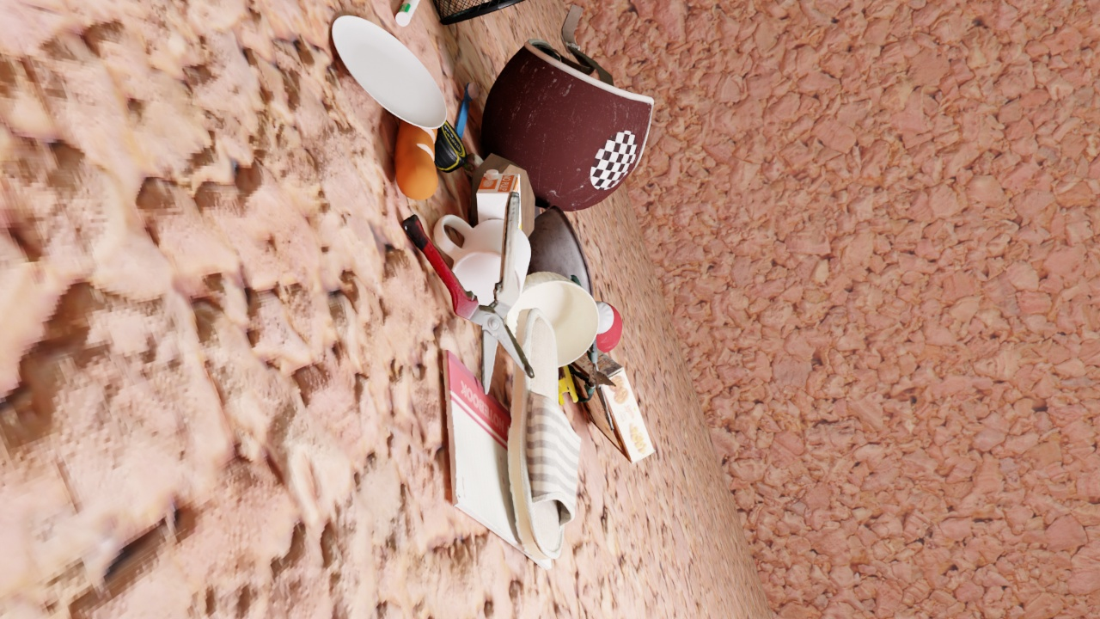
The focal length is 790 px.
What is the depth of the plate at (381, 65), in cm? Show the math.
Opposite edges: (335, 18), (442, 125)
Physical size parallel to the image plane ≈ 14.4 cm
Size in the image = √((442 - 335)² + (125 - 18)²) = 151 px
Distance = focal length × physical size / size in the image = 790 × 14.4 / 151 = 75.3 cm
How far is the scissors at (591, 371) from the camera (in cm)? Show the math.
Opposite edges: (603, 301), (597, 427)
Physical size parallel to the image plane ≈ 16.4 cm
Size in the image = √((603 - 597)² + (427 - 301)²) = 126 px
Distance = focal length × physical size / size in the image = 790 × 16.4 / 126 = 102.8 cm
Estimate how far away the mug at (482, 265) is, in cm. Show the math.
Opposite edges: (436, 246), (530, 246)
Physical size parallel to the image plane ≈ 9.8 cm
Size in the image = 530 - 436 = 94 px
Distance = focal length × physical size / size in the image = 790 × 9.8 / 94 = 82.4 cm
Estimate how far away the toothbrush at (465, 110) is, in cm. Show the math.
Opposite edges: (472, 83), (458, 135)
Physical size parallel to the image plane ≈ 7.3 cm
Size in the image = √((472 - 458)² + (135 - 83)²) = 54 px
Distance = focal length × physical size / size in the image = 790 × 7.3 / 54 = 106.8 cm
